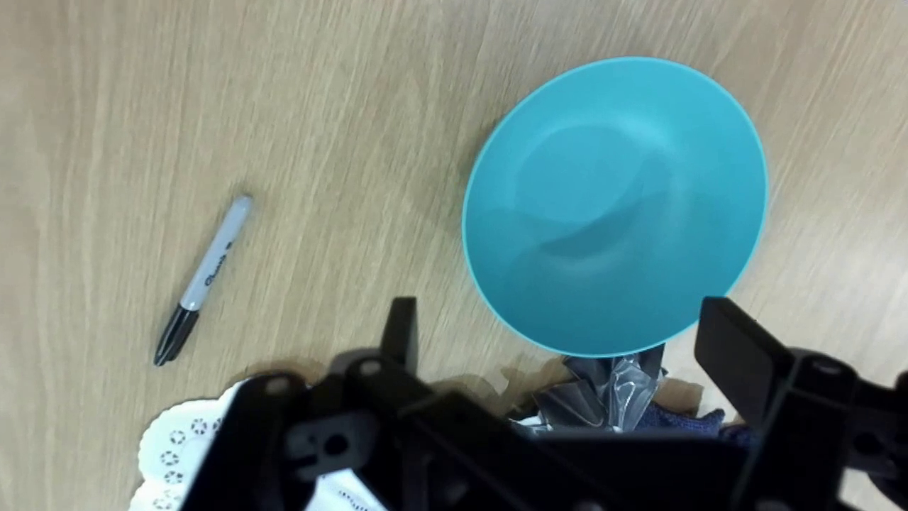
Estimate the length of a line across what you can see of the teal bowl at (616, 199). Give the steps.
Physical size ≈ 17.7 cm
Opposite edges: (497, 315), (731, 96)
Apparent size = √((731 - 497)² + (315 - 96)²) = 320 px
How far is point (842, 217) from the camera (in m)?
0.39
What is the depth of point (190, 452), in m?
0.37
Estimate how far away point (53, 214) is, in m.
0.30
